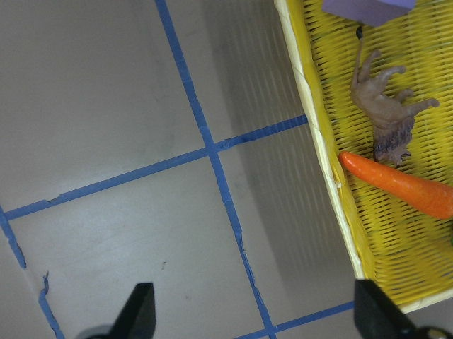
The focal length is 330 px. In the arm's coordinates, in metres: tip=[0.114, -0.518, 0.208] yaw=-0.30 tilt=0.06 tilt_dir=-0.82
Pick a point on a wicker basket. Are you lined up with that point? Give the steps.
Wicker basket: pixel (400, 248)
Going straight down, the gripper lands at: (229, 197)
Error right in the picture ≈ 0.192 m
Error up in the picture ≈ -0.064 m
Picture right, in the arm's axes = (cos(yaw), sin(yaw)) = (cos(-0.30), sin(-0.30)) = (0.955, -0.296)
Picture up, in the arm's axes = (-sin(yaw), cos(yaw)) = (0.296, 0.955)
Move = error right · picture right + error up · picture up = 0.192 · (0.955, -0.296) + (-0.064) · (0.296, 0.955) = (0.164, -0.118) m
Goal = tip + move = (0.114, -0.518) + (0.164, -0.118) = (0.278, -0.636) m
Length of the move = √(0.164² + (-0.118)²) = 0.202 m
Lined up (within 0.02 m)? 0.202 ≥ 0.02, so no
